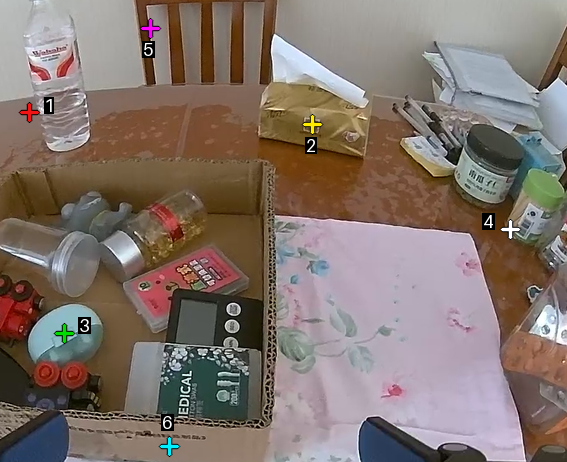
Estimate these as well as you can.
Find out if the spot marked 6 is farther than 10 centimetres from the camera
yes
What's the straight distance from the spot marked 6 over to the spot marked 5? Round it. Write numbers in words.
one hundred seventeen centimetres
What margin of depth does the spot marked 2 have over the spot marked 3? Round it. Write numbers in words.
twenty-four centimetres
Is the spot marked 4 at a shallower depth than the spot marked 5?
yes
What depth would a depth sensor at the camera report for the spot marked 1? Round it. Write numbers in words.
sixty centimetres
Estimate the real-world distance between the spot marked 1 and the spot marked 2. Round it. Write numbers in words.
forty-two centimetres
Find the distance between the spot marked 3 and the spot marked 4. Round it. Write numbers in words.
forty-seven centimetres
